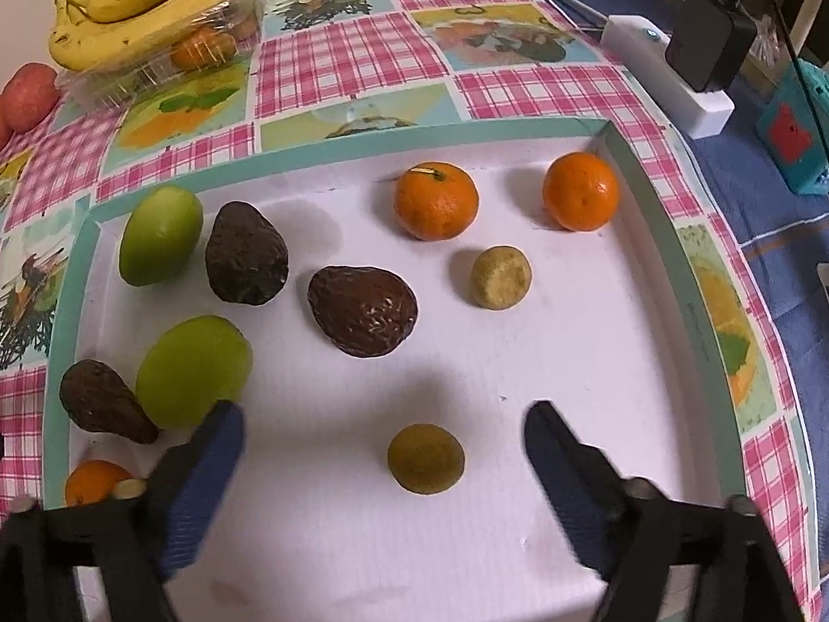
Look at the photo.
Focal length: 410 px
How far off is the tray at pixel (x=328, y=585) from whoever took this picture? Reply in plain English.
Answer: The camera sees the tray at pixel (x=328, y=585) at a depth of 12.9 centimeters.
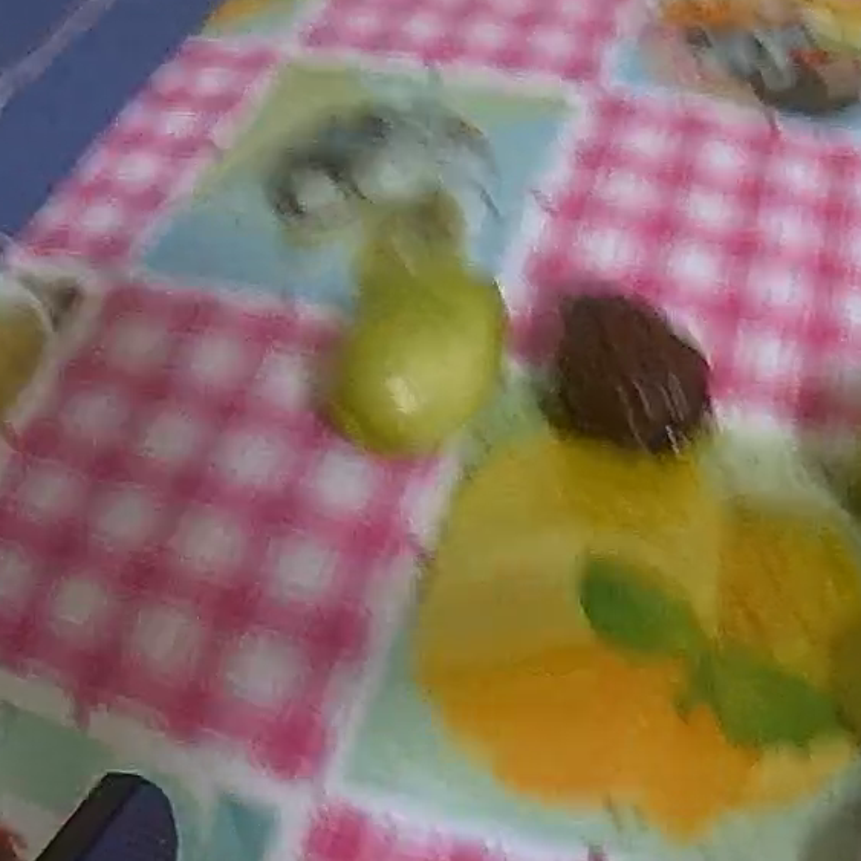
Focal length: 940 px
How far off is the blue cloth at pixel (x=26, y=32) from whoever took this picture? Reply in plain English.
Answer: The camera sees the blue cloth at pixel (x=26, y=32) at a depth of 34.5 centimeters.
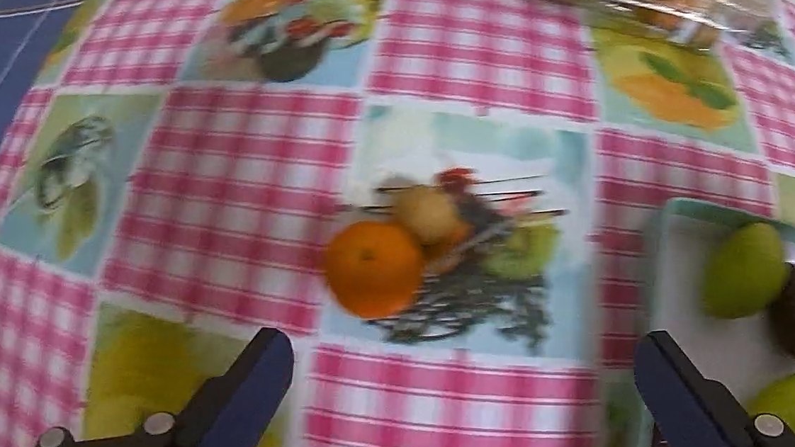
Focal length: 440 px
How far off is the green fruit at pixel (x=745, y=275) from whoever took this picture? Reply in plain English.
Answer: The camera sees the green fruit at pixel (x=745, y=275) at a depth of 16.4 centimeters.
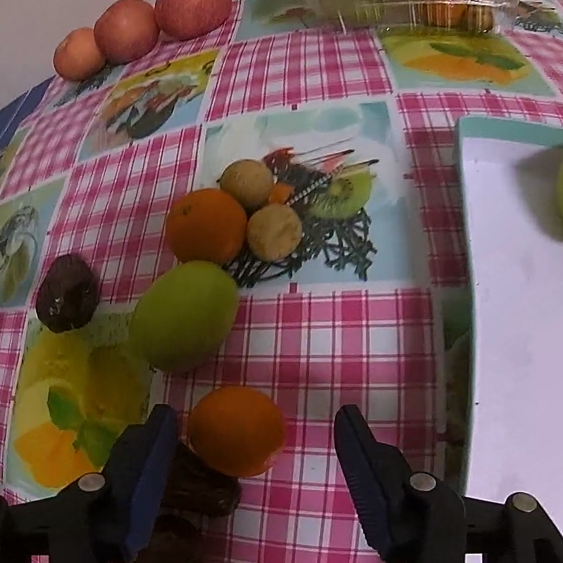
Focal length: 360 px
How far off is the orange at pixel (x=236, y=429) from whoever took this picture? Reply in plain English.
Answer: The camera sees the orange at pixel (x=236, y=429) at a depth of 12.0 centimeters.
